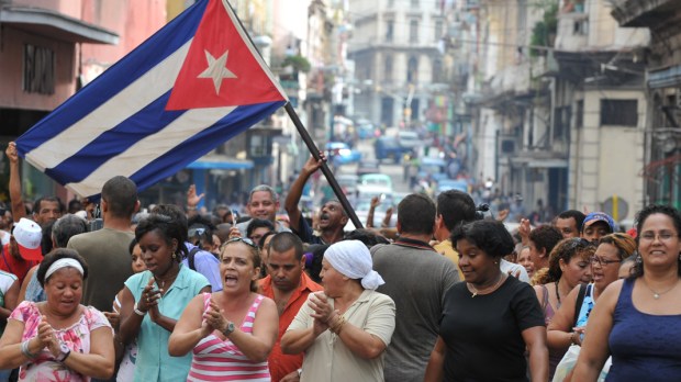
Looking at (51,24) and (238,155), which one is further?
(238,155)

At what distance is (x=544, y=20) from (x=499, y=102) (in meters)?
18.6

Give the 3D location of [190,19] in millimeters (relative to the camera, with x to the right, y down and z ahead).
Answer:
(-1179, -1352, 11258)

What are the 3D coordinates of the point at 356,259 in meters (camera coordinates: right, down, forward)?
(0.08, 0.35, 7.35)

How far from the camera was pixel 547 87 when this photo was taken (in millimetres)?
53000

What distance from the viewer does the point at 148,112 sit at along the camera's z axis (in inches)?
432

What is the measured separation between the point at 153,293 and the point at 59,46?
1761 centimetres

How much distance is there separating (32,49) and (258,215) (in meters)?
11.8

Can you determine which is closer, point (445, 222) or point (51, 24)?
point (445, 222)

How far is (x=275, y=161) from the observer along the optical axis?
234 feet

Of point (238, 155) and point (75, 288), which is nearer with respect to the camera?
point (75, 288)

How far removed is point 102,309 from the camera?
28.6 feet

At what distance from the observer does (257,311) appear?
7.43 m

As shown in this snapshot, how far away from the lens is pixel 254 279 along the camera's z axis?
7.61 meters

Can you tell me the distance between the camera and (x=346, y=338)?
23.4 ft

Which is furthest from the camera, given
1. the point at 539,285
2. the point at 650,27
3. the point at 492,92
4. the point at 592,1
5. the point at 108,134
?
the point at 492,92

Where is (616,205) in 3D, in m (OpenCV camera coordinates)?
(4.62, 0.25, 23.97)

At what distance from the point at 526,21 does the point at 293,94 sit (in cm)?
1084

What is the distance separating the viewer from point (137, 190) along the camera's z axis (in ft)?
32.1

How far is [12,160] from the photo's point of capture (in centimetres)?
1076

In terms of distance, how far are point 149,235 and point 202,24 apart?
11.8ft

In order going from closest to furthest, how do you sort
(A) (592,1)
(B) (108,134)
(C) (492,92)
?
(B) (108,134)
(A) (592,1)
(C) (492,92)

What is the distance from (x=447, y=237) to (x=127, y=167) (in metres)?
2.87
